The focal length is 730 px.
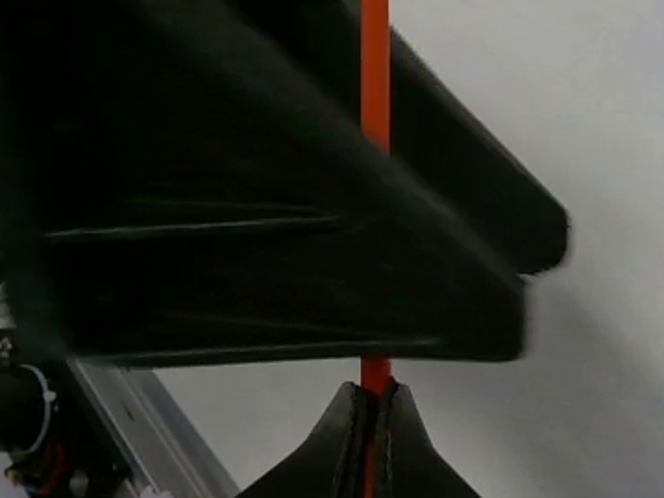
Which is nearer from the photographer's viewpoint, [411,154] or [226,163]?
[226,163]

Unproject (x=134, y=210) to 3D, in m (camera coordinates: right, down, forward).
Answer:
(-0.032, -0.006, 0.124)

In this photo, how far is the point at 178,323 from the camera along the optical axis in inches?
5.07

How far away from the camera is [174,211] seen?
122 millimetres

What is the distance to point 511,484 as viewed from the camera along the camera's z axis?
12.64 inches

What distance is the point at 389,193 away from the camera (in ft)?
0.36

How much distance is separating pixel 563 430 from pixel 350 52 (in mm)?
224

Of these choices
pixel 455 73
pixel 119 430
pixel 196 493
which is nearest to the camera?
pixel 455 73

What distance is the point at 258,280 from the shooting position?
12.3cm

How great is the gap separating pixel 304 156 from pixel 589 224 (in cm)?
24.0

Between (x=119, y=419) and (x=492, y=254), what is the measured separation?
454mm

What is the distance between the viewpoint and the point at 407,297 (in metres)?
0.11

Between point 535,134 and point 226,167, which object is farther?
point 535,134

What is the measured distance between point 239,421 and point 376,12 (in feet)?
1.13

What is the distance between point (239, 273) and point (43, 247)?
0.03 meters

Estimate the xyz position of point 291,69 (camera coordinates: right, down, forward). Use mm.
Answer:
(-6, -27, 114)

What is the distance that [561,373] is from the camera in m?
0.32

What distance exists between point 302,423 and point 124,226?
30.4 cm

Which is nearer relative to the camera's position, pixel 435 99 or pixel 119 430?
pixel 435 99

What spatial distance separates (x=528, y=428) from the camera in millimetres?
321

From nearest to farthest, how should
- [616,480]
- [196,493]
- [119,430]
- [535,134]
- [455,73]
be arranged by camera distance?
[616,480] < [535,134] < [455,73] < [196,493] < [119,430]

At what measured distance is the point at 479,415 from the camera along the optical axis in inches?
13.31

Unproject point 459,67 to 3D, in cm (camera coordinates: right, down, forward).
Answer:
(6.7, -9.4, 38.2)
